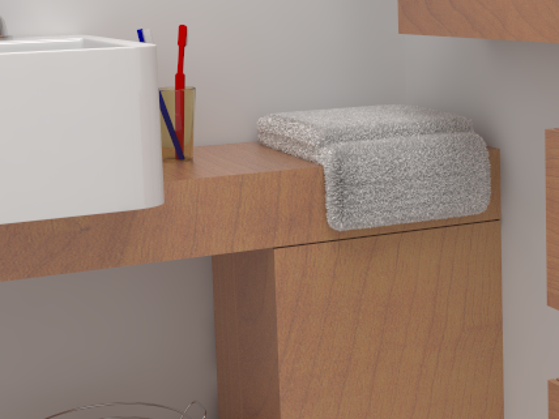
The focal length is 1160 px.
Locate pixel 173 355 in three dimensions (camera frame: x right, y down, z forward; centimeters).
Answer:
(-20, 27, 221)

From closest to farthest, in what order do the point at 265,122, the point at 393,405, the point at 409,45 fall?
the point at 393,405 < the point at 265,122 < the point at 409,45

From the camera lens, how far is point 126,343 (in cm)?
217

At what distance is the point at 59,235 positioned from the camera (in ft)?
5.69

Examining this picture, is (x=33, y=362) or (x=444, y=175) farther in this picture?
(x=33, y=362)

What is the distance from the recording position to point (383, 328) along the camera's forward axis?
195 centimetres

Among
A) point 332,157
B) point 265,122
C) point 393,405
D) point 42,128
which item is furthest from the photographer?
point 265,122

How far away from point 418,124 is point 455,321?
0.35 metres

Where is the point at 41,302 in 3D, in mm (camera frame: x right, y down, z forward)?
(-420, 162, 2106)

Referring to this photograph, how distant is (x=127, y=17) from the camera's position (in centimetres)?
207

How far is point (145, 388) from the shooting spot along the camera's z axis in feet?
7.22

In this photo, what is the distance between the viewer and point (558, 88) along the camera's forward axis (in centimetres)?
178

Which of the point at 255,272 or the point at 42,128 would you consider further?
the point at 255,272

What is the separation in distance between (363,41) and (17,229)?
0.83 m

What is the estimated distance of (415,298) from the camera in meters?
1.96

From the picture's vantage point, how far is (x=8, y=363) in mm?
2105

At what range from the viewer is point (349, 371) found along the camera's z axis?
194 centimetres

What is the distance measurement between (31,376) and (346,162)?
2.35ft

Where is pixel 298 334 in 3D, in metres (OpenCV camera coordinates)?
(0.03, 0.20, 1.89)

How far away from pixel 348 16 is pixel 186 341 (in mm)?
690

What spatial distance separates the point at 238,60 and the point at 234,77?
3 cm

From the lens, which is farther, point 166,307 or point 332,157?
point 166,307

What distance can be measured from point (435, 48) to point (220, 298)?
614 mm
